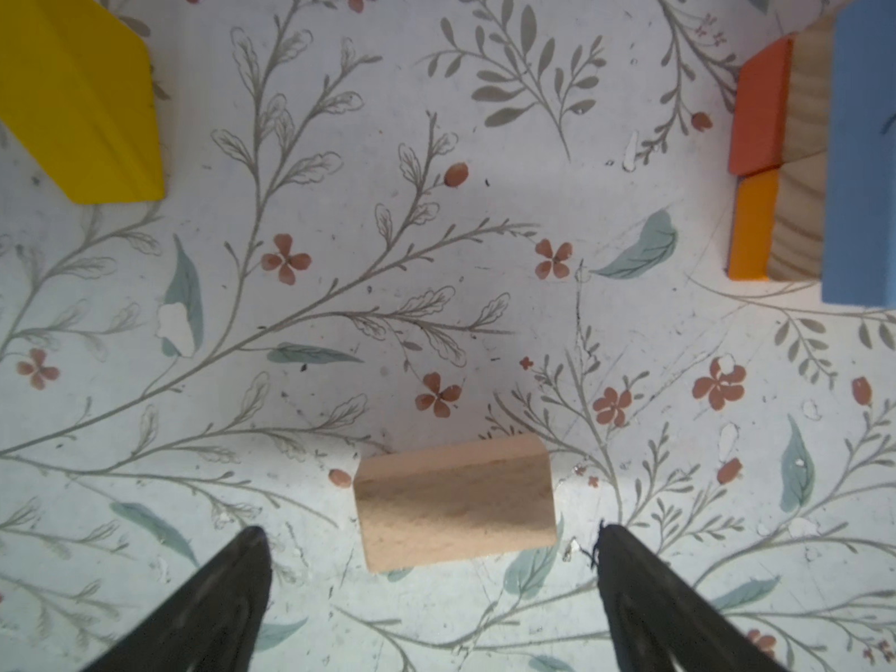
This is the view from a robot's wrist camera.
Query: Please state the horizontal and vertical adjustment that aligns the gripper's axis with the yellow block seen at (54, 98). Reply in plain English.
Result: Move 92mm to the left and 94mm up to align with the yellow block seen at (54, 98).
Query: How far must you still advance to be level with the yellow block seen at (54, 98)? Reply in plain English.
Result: Still 45mm.
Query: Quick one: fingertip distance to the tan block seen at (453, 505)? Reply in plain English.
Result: Roughly 14mm.
